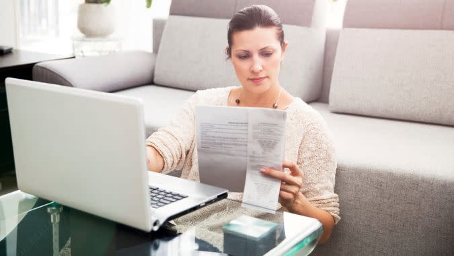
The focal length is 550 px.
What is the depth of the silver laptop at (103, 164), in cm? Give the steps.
Endpoints: (9, 122), (227, 192)
Real span ~ 38.3 cm
Apparent span = sqrt((227 - 9)**2 + (192 - 122)**2) = 229 px
Depth = focal length * real span / apparent span = 550 * 38.3 / 229 = 92.0 cm
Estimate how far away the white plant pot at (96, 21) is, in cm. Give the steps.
Endpoints: (77, 20), (115, 20)
Real span ~ 20.4 cm
Apparent span = 115 - 77 = 38 px
Depth = focal length * real span / apparent span = 550 * 20.4 / 38 = 295.3 cm
